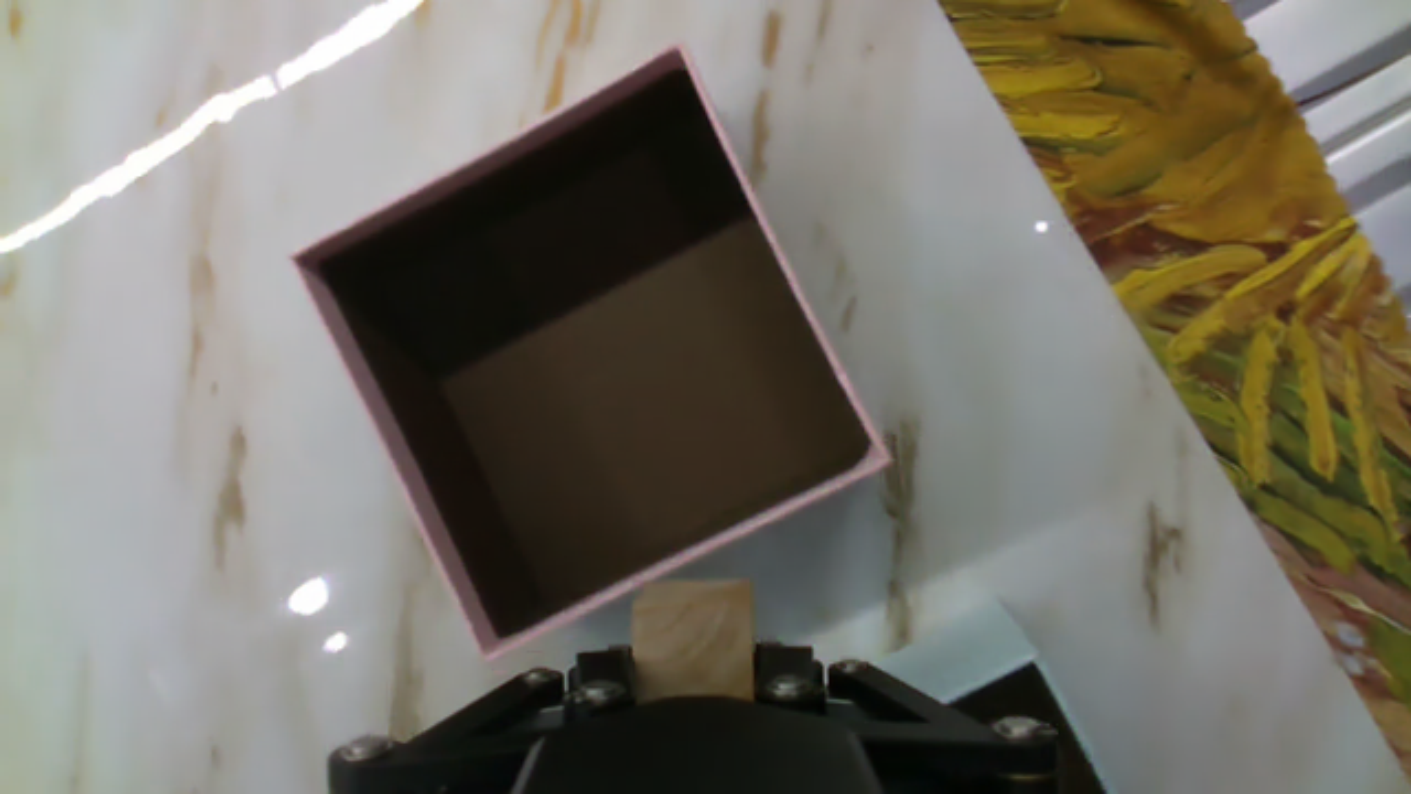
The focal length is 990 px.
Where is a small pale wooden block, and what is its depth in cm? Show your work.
Pixel: (693, 616)
Opposite edges: (633, 640), (752, 640)
Size in pixels = 752 - 633 = 119 px
Actual size: about 1.7 cm
Distance = focal length * actual size / size in pixels = 990 * 1.7 / 119 = 14.1 cm
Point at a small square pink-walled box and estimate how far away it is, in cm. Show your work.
Pixel: (589, 360)
Opposite edges: (391, 452), (781, 256)
Size in pixels = sqrt((781 - 391)^2 + (452 - 256)^2) = 436 px
Actual size: about 15.6 cm
Distance = focal length * actual size / size in pixels = 990 * 15.6 / 436 = 35.4 cm
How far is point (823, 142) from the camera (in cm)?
37.2
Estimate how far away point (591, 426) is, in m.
0.380
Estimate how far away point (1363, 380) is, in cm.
35.3
